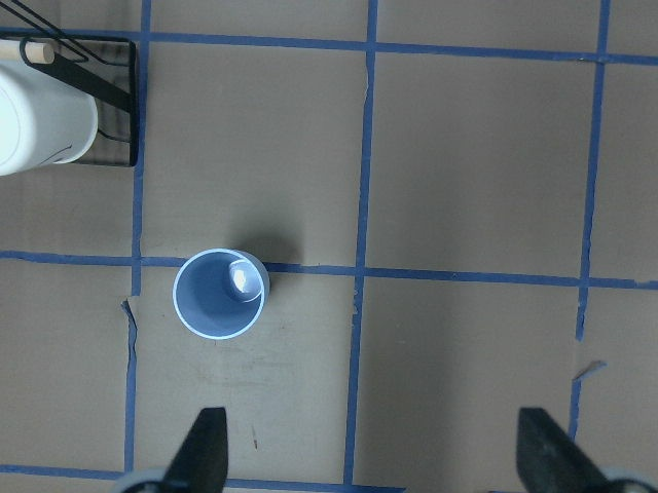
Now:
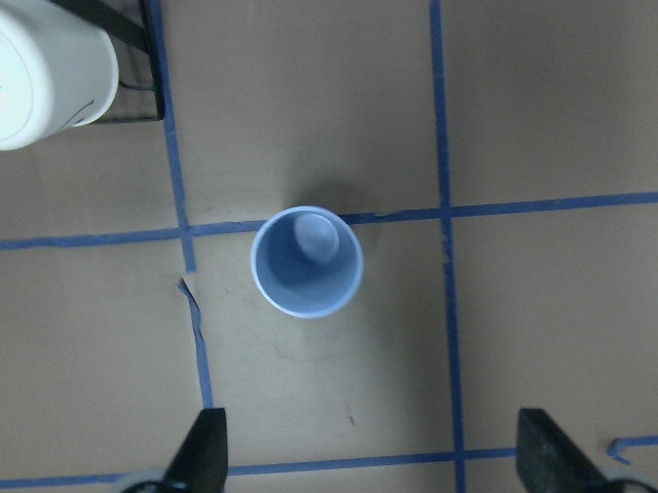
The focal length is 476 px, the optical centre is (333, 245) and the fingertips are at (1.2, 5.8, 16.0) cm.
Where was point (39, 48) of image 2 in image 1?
[31, 103]
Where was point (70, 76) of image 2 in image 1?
[52, 126]
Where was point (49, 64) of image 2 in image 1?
[37, 115]
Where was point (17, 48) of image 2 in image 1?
[13, 101]
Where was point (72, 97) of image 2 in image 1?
[52, 141]
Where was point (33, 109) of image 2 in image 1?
[18, 146]
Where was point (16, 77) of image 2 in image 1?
[10, 122]
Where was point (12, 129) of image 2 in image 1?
[1, 160]
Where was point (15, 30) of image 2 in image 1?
[15, 89]
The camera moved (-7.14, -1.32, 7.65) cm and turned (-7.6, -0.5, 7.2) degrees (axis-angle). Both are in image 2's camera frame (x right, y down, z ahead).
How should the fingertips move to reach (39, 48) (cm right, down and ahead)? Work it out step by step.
Match in image 1: (31, 103)
Lens distortion: small
Corrected for the turn = (31, 103) rotated by (7.6, 0.5, -7.2) degrees = (3, 73)
Parallax in x = 3 − 39 = -36 px
Pixels from centre = 3 − 333 = -330 px
Depth = (focal length × move right − pixels from centre × move ahead) ÷ parallax = (476 × (-7.14) − (-330) × 7.65) ÷ (-36) = (-3398.64 − (-2524.5)) ÷ (-36) = -874.14 ÷ (-36) = 24.3 cm
Right of the camera ≈ -15.1 cm
Down from the camera ≈ -10.2 cm
From the fingertips = (right, down, depth) − fingertips = (-15.1, -10.2, 24.3) − (1.2, 5.8, 16.0) = (-16.3, -16.0, 8.3) cm
Between the fingers? no
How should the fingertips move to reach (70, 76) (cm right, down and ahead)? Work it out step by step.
Match in image 1: (52, 126)
Lens distortion: small
Corrected for the turn = (52, 126) rotated by (7.6, 0.5, -7.2) degrees = (30, 95)
Parallax in x = 30 − 70 = -40 px
Pixels from centre = 30 − 333 = -303 px
Depth = (focal length × move right − pixels from centre × move ahead) ÷ parallax = (476 × (-7.14) − (-303) × 7.65) ÷ (-40) = (-3398.64 − (-2317.95)) ÷ (-40) = -1080.69 ÷ (-40) = 27.0 cm
Right of the camera = (x − centre x) × depth ÷ focal length = (70 − 333) × 27.0 ÷ 476 = -14.9 cm
Down from the camera = (y − centre y) × depth ÷ focal length = (76 − 245) × 27.0 ÷ 476 = -9.6 cm
From the fingertips = (right, down, depth) − fingertips = (-14.9, -9.6, 27.0) − (1.2, 5.8, 16.0) = (-16.1, -15.4, 11.0) cm
Between the fingers? no
